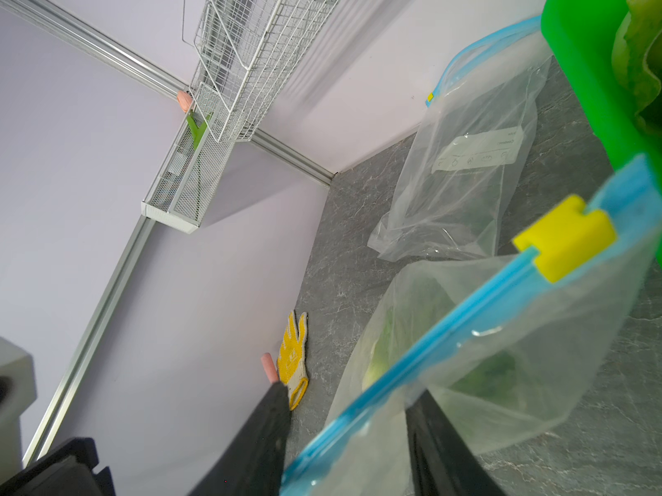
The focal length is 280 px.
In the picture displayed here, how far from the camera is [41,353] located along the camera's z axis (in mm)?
549

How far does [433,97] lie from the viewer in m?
0.488

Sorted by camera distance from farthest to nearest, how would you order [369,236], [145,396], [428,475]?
[145,396]
[369,236]
[428,475]

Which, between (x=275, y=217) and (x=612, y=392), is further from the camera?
(x=275, y=217)

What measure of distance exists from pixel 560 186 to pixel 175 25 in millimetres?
676

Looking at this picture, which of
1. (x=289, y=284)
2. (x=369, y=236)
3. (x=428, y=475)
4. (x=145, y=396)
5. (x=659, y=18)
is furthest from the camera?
(x=289, y=284)

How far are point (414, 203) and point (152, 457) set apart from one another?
0.724m

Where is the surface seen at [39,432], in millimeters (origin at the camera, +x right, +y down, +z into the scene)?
(-517, 307, 532)

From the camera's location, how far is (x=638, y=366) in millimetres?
194

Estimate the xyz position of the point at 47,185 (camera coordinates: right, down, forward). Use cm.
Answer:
(-56.2, -11.6, 58.0)

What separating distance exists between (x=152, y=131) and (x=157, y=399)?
566 millimetres

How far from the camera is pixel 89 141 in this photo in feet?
2.030

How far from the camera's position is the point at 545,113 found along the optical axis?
317mm

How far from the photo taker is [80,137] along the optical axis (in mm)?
612

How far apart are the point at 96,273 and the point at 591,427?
0.790 metres

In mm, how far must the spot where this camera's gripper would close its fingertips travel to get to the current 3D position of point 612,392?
238

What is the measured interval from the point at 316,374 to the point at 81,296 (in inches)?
19.36

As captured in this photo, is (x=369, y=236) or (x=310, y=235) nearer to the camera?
(x=369, y=236)

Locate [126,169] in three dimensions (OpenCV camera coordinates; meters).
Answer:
(-0.455, -0.166, 0.643)

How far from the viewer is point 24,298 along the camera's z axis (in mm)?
547

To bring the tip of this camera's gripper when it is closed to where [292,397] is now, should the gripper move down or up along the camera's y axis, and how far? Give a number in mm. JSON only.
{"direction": "down", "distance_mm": 230}

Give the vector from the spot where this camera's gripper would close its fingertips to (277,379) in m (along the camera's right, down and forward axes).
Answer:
(-0.129, 0.237, 0.568)

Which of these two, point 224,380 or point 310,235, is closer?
point 224,380

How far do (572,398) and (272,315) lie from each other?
0.649 metres

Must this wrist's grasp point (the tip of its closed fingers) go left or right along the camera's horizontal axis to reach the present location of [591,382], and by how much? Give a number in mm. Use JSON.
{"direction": "right", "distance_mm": 200}

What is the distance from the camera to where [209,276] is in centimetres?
70.3

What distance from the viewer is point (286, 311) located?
0.780 metres
